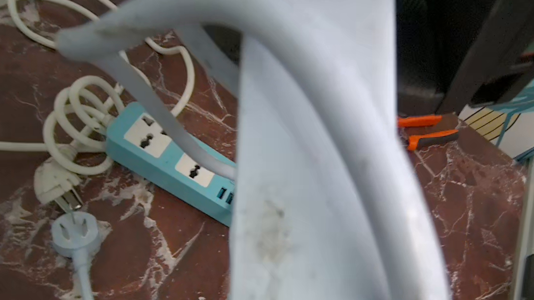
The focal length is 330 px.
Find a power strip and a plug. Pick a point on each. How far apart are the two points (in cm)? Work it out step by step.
Power strip: at (140, 146), depth ≈ 30.7 cm
Plug: at (75, 232), depth ≈ 28.5 cm
Gap across the image ≈ 8.6 cm
Depth gap = 30.7 - 28.5 = 2.2 cm
Distance = √(gap across the image² + depth gap²) = √(8.6² + 2.2²) = 8.9 cm
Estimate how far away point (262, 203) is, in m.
0.054
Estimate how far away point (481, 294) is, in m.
0.433
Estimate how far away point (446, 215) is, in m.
0.478
